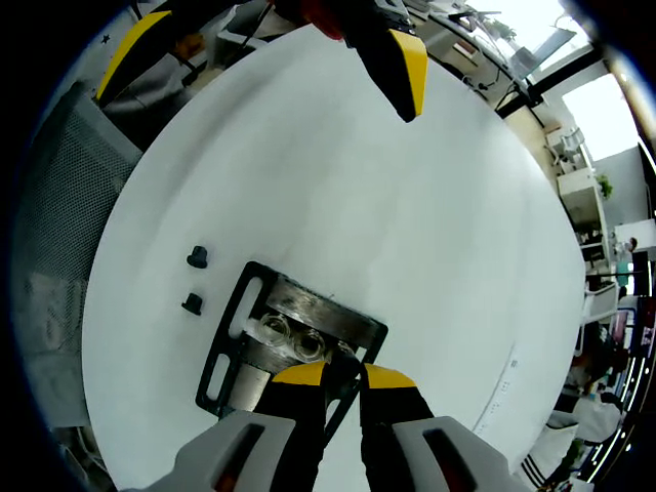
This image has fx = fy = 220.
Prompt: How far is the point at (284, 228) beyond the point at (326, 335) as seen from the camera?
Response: around 4 centimeters

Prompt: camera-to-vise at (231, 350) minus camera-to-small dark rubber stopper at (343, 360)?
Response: around 4 centimeters

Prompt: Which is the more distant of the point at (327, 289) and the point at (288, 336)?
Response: the point at (327, 289)

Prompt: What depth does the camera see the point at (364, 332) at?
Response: around 15 centimeters

